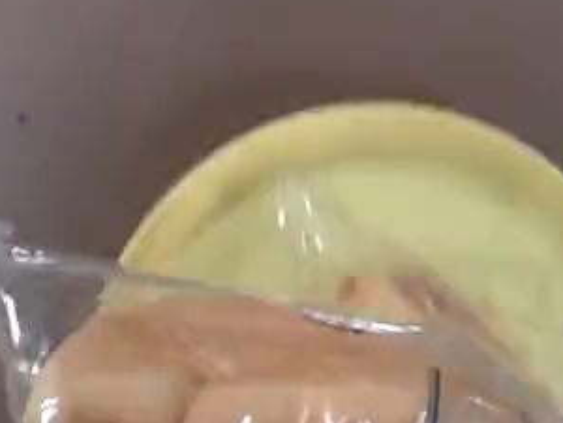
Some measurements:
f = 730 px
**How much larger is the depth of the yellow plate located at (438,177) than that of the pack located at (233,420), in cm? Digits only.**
10.3

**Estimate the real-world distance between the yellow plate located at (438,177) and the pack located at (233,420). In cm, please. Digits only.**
13.0

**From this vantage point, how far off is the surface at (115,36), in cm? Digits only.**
24.2

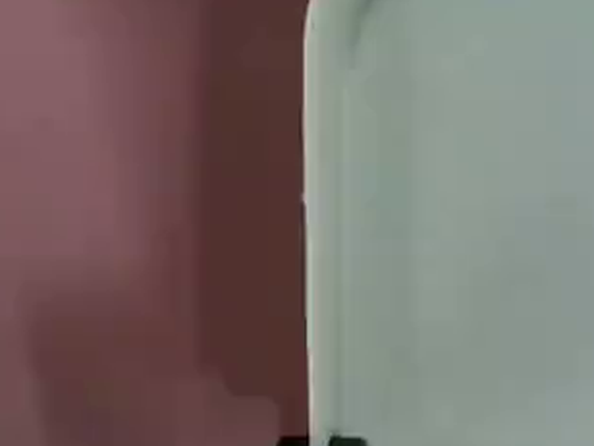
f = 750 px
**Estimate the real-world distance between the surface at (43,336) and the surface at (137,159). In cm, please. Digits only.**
4.5

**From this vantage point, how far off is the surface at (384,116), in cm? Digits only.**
16.6

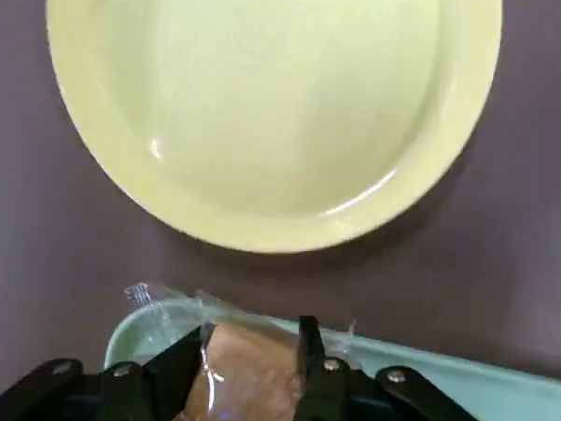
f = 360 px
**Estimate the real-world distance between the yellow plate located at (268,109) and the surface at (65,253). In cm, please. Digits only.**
12.4

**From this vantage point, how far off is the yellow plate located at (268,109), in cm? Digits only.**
16.9

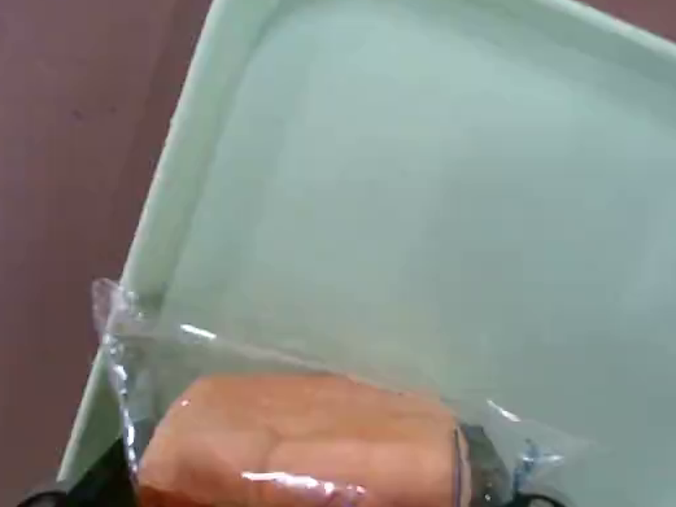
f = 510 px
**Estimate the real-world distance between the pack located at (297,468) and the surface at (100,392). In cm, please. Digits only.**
6.8

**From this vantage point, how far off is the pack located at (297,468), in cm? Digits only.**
10.3

